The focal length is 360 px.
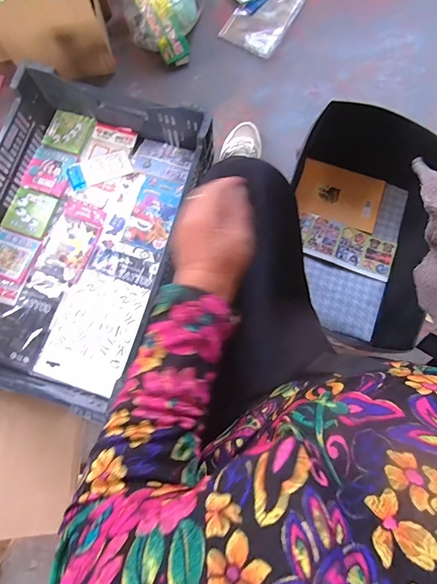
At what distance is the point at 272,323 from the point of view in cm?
41.2

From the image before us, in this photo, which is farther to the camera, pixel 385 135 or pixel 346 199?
pixel 346 199

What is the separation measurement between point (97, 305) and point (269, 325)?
446mm

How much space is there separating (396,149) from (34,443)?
94.3 centimetres

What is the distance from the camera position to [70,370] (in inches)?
27.79

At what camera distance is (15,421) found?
2.306ft

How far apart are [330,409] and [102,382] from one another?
566 mm

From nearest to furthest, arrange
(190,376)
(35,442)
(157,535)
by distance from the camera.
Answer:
(157,535) → (190,376) → (35,442)

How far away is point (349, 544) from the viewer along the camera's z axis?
6.02 inches

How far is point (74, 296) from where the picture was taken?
2.447 feet

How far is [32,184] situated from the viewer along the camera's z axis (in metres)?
0.785

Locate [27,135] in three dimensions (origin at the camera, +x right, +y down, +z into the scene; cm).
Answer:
(-40.6, -33.5, 76.5)

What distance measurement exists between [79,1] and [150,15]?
211 mm

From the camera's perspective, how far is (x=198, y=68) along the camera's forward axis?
0.935 metres

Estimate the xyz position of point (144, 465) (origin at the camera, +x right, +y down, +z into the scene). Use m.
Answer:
(-0.057, 0.134, 0.289)

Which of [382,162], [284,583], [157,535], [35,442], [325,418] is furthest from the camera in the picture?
[382,162]

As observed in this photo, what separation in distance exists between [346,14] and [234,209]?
1010 millimetres

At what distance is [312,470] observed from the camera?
176 millimetres

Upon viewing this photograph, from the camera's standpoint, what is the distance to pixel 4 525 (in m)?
0.640

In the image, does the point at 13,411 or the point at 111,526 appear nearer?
the point at 111,526

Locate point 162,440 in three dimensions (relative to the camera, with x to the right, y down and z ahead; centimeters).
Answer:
(-4.5, 11.9, 30.1)

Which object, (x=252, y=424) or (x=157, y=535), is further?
(x=252, y=424)

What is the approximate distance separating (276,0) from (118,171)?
0.714 meters
